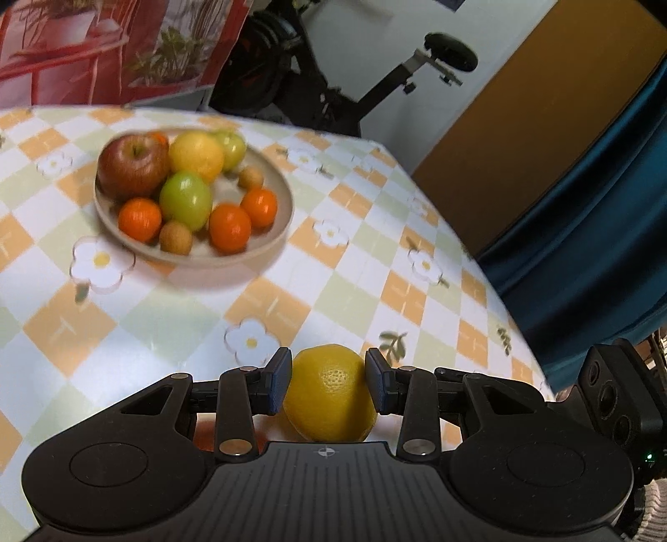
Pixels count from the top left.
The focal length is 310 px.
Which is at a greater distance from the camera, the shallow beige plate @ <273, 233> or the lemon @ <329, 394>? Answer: shallow beige plate
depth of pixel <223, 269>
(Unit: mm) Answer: 249
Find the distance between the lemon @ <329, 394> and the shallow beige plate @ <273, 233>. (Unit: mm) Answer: 175
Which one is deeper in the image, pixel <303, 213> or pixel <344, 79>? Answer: pixel <344, 79>
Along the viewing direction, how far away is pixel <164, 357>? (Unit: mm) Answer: 185
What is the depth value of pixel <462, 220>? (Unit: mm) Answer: 852
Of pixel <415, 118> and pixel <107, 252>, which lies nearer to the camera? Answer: pixel <107, 252>
